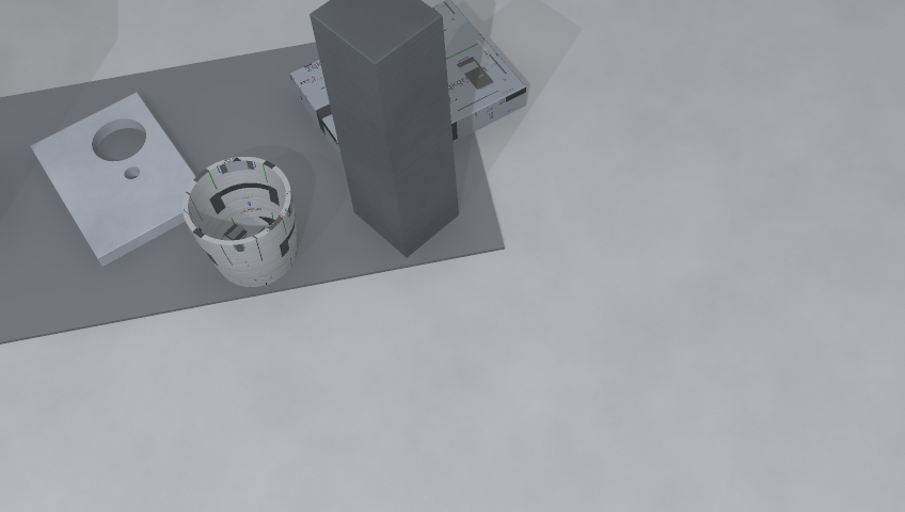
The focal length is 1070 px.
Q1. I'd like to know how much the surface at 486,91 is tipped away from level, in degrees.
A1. 0

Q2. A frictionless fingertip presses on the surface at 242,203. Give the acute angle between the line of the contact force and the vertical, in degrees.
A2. 82

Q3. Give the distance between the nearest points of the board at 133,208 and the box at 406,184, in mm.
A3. 97

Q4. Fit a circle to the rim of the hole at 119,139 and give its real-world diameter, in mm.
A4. 38

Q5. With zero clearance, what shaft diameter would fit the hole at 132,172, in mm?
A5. 11

